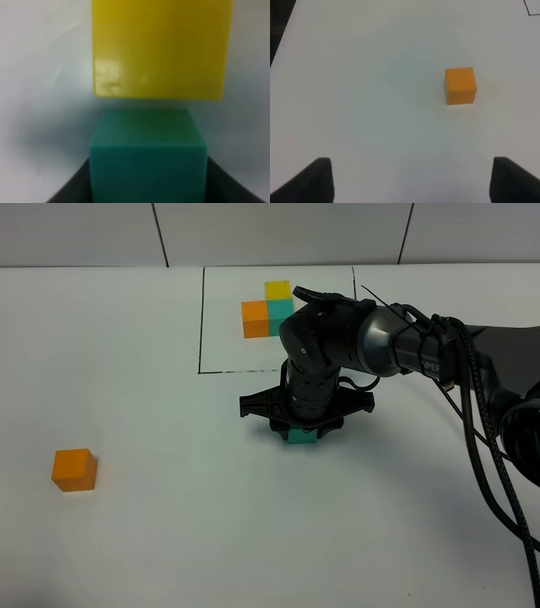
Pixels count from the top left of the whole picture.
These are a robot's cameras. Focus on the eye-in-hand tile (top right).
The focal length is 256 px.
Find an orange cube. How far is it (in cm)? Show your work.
Location: (460, 85)
Edges: (459, 67), (462, 104)
Span in pixels = √((462 - 459)² + (104 - 67)²) = 37 px
Physical span ≈ 5.5 cm
Distance from the camera = focal length × physical span / span in pixels = 256 × 5.5 / 37 = 38.1 cm
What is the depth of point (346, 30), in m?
0.497
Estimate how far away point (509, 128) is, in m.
0.368
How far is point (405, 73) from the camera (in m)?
0.434
